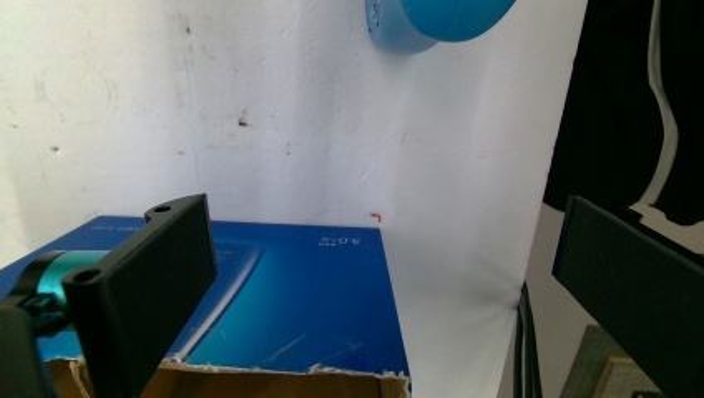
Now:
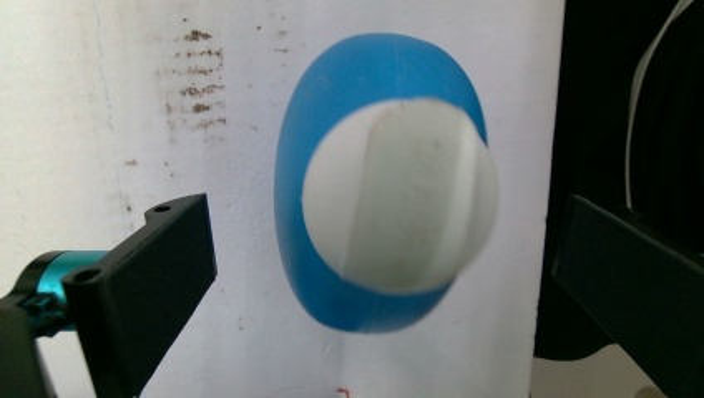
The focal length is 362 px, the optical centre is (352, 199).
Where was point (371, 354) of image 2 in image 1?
[403, 182]
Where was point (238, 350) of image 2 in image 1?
[285, 174]
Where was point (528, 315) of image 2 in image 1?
[546, 153]
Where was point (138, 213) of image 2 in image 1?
[196, 34]
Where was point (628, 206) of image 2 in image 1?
[647, 76]
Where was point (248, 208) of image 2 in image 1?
[299, 34]
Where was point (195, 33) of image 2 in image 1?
out of view
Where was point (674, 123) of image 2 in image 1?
out of view
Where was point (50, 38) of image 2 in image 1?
out of view
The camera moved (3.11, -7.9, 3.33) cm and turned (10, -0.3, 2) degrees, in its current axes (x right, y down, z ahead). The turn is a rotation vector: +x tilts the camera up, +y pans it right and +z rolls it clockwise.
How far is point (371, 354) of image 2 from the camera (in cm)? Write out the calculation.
Match in image 1: (403, 182)
Lens distortion: small
Corrected for the turn = (403, 182) rotated by (-10, 0.3, -2) degrees = (406, 244)
Shift in y = 244 - 354 = -110 px
Pixels from centre = 244 - 199 = 45 px
Depth = (focal length * move down - pixels from centre * move ahead) / shift = (362 * (-7.9) - 45 * 3.33) / (-110) = (-2859.8 - 149.85) / (-110) = -3009.65 / (-110) = 27.4 cm
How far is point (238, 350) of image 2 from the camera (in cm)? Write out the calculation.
Match in image 1: (285, 174)
Lens distortion: small
Corrected for the turn = (285, 174) rotated by (-10, 0.3, -2) degrees = (287, 240)
Shift in y = 240 - 350 = -110 px
Pixels from centre = 240 - 199 = 41 px
Depth = (focal length * move down - pixels from centre * move ahead) / shift = (362 * (-7.9) - 41 * 3.33) / (-110) = (-2859.8 - 136.53) / (-110) = -2996.33 / (-110) = 27.2 cm
